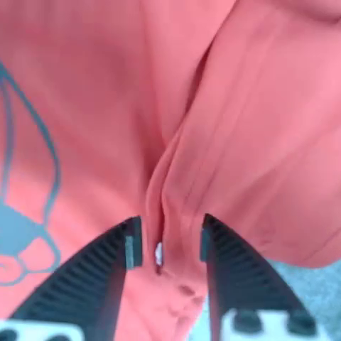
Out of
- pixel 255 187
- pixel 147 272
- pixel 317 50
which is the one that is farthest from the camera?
pixel 147 272

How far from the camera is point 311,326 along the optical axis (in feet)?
0.24

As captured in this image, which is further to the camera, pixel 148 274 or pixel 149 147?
pixel 148 274

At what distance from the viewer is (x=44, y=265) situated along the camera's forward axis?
0.16 m

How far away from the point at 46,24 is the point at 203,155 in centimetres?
7.3

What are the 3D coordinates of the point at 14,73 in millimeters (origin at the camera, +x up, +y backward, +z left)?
(35, -115, 57)

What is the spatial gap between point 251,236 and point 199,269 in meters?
0.03

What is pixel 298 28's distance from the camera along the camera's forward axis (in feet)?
0.36

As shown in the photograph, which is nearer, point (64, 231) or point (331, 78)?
point (331, 78)

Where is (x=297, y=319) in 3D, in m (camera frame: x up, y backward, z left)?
(-0.035, -0.076, -0.030)

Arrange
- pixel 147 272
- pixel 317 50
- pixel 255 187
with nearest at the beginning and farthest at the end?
1. pixel 317 50
2. pixel 255 187
3. pixel 147 272

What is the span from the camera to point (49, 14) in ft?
0.35

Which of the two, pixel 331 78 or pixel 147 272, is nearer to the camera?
pixel 331 78

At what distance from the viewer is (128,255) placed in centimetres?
12.0

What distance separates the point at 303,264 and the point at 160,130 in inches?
3.91

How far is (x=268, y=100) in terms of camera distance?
0.392ft

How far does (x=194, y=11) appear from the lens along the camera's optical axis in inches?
4.15

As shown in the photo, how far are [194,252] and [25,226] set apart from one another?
0.08m

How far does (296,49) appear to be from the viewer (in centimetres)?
11.2

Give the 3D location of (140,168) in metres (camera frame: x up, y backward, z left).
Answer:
(0.001, -0.133, 0.013)

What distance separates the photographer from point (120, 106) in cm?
12.2

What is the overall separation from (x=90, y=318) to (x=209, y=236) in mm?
52
